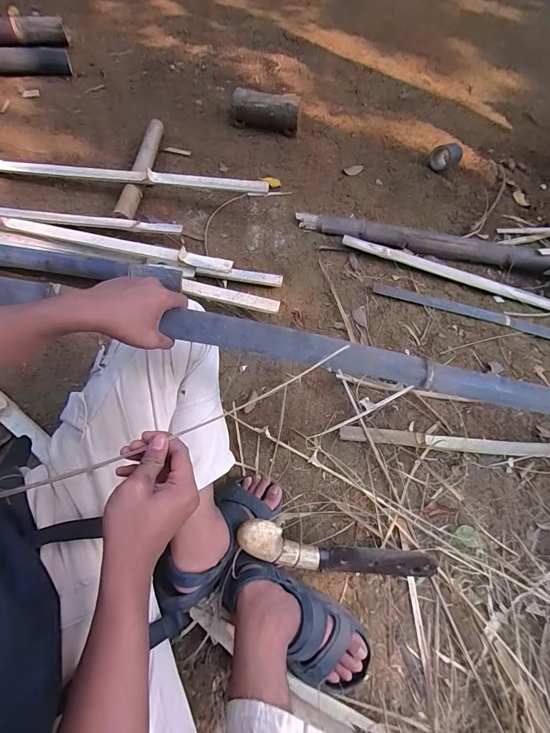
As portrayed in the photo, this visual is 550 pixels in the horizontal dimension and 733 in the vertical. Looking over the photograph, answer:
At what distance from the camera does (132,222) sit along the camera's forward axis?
1.003 metres

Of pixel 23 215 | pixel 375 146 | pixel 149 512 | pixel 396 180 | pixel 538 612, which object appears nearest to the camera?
pixel 149 512

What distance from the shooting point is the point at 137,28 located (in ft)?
5.991

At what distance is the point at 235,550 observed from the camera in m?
0.596

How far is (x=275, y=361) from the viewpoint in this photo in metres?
0.873

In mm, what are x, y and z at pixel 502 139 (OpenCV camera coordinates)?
(1146, -1148, 1677)

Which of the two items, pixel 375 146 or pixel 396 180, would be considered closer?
pixel 396 180

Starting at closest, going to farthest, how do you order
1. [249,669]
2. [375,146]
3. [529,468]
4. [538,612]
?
[249,669] → [538,612] → [529,468] → [375,146]

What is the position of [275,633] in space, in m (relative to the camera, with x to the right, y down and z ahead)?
(0.000, 0.376, 0.503)

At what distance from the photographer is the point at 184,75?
158.1 centimetres

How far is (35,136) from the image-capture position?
127.2cm

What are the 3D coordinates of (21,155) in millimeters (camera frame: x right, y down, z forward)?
(-942, -786, 1206)

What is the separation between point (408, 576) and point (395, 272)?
0.822 metres

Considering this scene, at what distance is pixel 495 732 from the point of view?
1.906 feet

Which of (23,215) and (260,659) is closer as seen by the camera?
(260,659)

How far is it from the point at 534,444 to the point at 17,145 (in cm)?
192.3

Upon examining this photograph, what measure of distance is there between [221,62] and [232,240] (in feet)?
4.560

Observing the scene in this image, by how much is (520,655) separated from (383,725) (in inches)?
10.66

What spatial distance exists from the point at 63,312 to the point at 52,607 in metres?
0.285

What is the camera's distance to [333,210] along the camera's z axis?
122.2 centimetres

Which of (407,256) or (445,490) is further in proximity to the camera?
(407,256)

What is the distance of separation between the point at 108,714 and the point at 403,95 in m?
2.360

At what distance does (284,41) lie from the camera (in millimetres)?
2009
